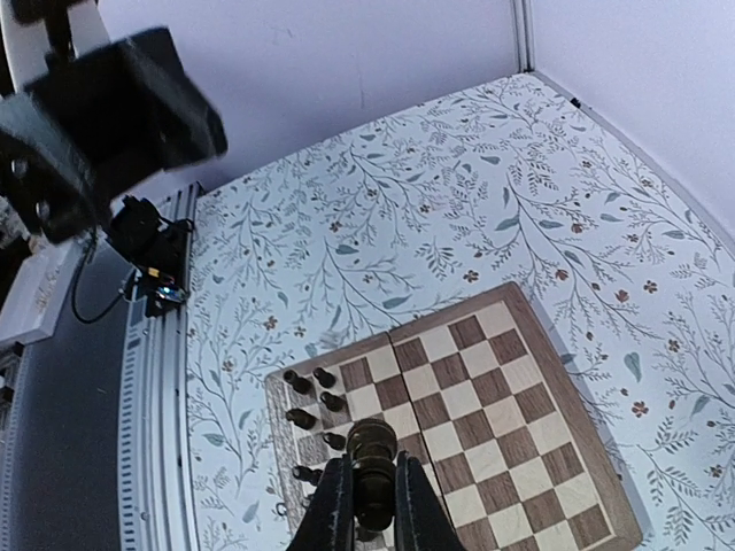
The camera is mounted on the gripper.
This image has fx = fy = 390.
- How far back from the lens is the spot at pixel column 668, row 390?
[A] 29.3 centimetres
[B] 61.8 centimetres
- A
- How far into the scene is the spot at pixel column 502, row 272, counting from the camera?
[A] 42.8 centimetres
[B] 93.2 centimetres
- A
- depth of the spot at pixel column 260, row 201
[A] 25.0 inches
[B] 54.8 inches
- A
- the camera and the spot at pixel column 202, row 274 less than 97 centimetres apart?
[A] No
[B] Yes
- B
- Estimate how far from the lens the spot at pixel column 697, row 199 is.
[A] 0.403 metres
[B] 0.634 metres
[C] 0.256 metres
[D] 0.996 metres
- A
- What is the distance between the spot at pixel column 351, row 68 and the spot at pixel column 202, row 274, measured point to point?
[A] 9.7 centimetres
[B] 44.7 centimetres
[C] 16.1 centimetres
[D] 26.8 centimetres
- B
